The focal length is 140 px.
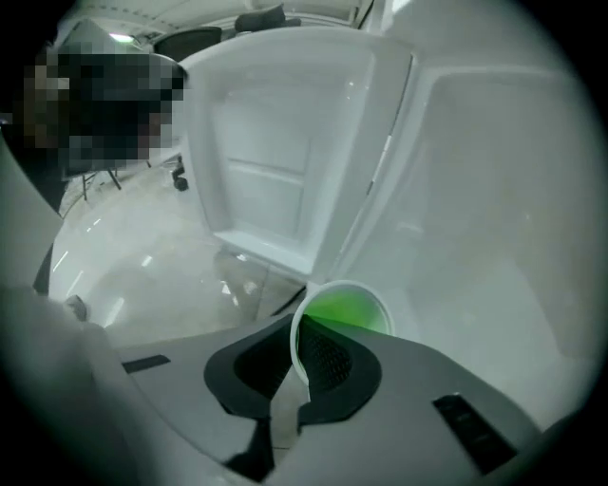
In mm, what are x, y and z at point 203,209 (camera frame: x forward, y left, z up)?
(265, 210, 74)

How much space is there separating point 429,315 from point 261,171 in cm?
43.2

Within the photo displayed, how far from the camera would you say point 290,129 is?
0.485ft

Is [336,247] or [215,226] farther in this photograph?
[215,226]

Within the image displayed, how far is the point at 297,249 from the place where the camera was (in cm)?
28.6

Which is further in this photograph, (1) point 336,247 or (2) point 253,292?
(2) point 253,292

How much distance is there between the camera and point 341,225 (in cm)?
18.7

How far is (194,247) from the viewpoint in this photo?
0.372m

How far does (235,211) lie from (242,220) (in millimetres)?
25

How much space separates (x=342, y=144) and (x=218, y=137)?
19.6 centimetres

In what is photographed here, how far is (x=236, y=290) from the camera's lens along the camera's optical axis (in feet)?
1.031

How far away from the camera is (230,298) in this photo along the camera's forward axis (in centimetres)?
30.1

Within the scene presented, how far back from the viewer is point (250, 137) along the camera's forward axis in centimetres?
16.8

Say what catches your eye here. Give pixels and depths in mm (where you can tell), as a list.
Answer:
- cabinet door (275, 142): 165 mm
- cup (347, 313)

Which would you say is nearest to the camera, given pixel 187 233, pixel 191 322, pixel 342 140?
pixel 342 140

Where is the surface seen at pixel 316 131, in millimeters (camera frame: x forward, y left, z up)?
(140, -16, 130)

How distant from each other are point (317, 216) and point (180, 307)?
37.1cm

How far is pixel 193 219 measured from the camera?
0.443m
